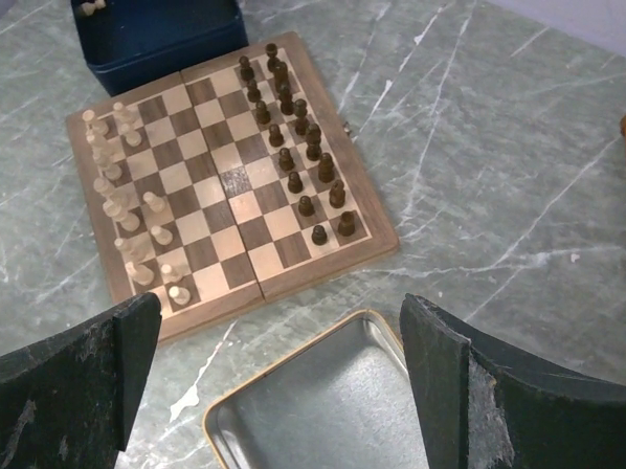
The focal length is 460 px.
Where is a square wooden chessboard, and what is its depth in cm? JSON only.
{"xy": [243, 255], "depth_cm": 45.5}
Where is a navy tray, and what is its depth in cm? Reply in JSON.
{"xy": [165, 28], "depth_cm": 57.6}
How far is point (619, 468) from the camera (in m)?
0.053
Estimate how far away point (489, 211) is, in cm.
47.7
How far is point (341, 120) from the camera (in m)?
0.521
